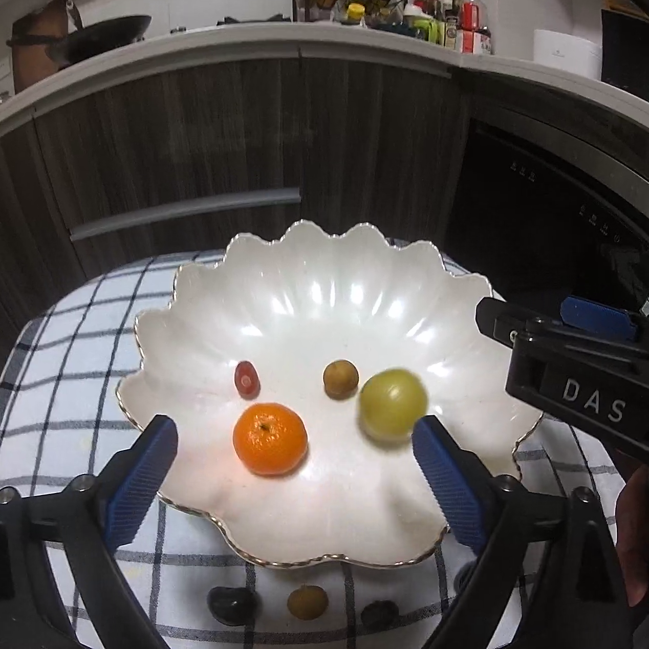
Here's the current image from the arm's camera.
Q: Determine whether the tangerine at (x=271, y=438) is wider than 2 centimeters.
A: yes
Q: Distance from the checked cloth at (x=58, y=342) to the scalloped bowl at (x=299, y=271)? Answer in a sentence.
A: The direct distance between the scalloped bowl at (x=299, y=271) and the checked cloth at (x=58, y=342) works out to 27.4 centimeters.
Q: For this image, determine the depth of the checked cloth at (x=58, y=342). Answer in a sentence.
A: Looking through the camera, the checked cloth at (x=58, y=342) is about 27.7 centimeters away.
Q: Depth to the scalloped bowl at (x=299, y=271), please. Answer in a sentence.
A: The camera is separated from the scalloped bowl at (x=299, y=271) by 29.6 centimeters.
